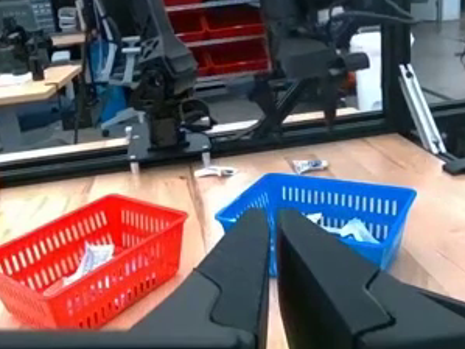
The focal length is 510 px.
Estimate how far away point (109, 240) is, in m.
0.50
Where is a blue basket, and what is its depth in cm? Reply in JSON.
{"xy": [346, 201], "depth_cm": 48.6}
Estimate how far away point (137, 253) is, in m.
0.41
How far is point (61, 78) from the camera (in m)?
1.96
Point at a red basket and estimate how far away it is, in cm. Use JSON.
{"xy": [28, 265], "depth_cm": 44.0}
